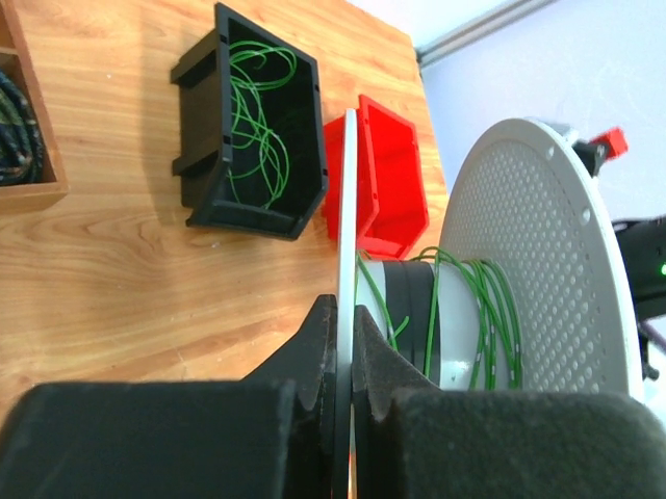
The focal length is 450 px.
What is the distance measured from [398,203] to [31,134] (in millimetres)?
419

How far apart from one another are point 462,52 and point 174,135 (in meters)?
0.662

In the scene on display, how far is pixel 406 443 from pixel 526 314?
0.127 m

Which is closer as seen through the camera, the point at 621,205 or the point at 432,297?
the point at 432,297

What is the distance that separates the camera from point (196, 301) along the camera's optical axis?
1.282 feet

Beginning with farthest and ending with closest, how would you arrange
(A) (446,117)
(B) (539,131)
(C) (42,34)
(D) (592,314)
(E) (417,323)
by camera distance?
(A) (446,117) → (C) (42,34) → (E) (417,323) → (B) (539,131) → (D) (592,314)

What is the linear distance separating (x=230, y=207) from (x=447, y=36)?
0.677m

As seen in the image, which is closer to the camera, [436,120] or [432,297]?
[432,297]

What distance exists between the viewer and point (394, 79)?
75.8 cm

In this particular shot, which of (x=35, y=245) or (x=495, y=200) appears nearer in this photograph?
(x=495, y=200)

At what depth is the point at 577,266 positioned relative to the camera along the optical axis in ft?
0.386

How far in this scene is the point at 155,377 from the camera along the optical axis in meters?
0.350

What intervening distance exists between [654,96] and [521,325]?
2.415 feet

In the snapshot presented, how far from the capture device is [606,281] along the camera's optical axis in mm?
105

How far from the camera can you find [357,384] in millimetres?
79

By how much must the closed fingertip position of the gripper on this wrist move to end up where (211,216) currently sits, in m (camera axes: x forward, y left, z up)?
(0.225, 0.103, 0.047)

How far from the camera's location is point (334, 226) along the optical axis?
0.538 metres

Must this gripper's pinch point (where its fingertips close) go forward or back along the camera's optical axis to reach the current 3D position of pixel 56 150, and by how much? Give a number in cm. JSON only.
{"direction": "forward", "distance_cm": 13.5}

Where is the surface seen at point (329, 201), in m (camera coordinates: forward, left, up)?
(0.540, 0.004, 0.058)

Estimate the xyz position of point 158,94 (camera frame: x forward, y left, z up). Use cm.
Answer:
(40.4, 15.5, 13.9)

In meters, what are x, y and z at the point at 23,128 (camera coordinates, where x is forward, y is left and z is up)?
(0.269, 0.183, 0.072)

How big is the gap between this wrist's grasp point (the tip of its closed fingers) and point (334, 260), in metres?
0.391

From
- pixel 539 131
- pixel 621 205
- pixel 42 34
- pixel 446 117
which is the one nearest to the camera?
pixel 539 131

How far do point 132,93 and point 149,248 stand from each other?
13.5cm

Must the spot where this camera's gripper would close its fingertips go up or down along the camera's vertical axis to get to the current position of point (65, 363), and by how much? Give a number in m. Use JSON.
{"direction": "down", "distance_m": 0.057}

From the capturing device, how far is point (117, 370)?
330 mm

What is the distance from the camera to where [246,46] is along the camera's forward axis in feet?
1.347
